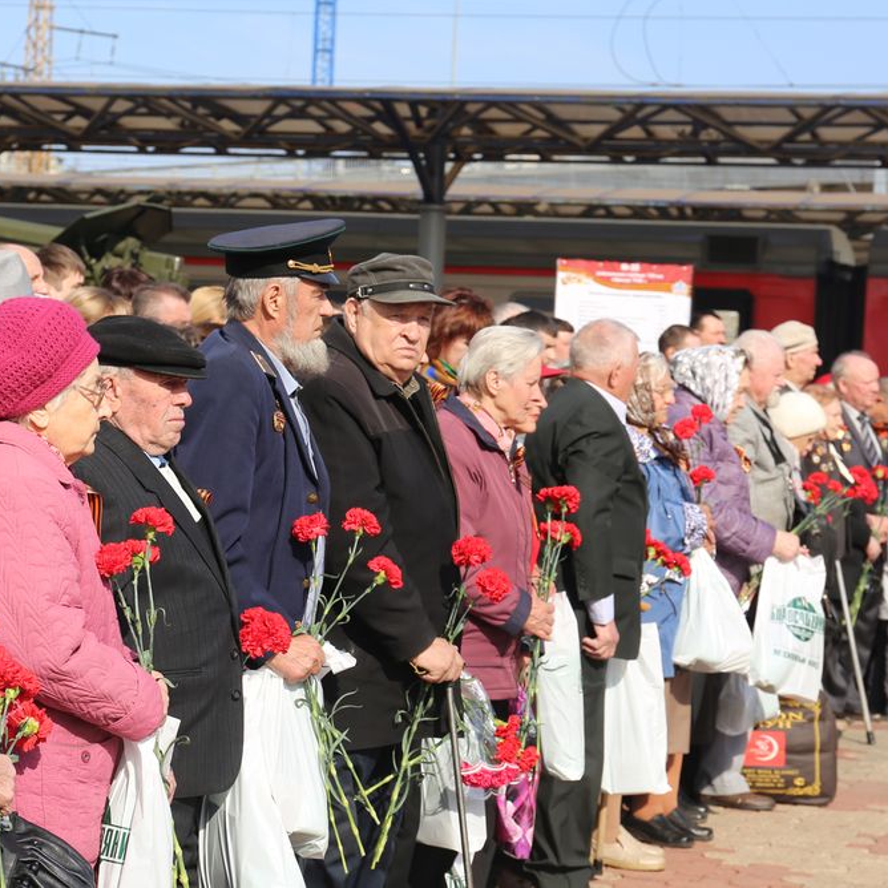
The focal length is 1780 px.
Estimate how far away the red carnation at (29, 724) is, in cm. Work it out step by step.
Opposite edges: (28, 701), (28, 752)
True size: about 10.0 cm
Apparent size = 752 - 701 = 51 px
Distance = focal length * true size / apparent size = 1780 * 10.0 / 51 = 349.0 cm
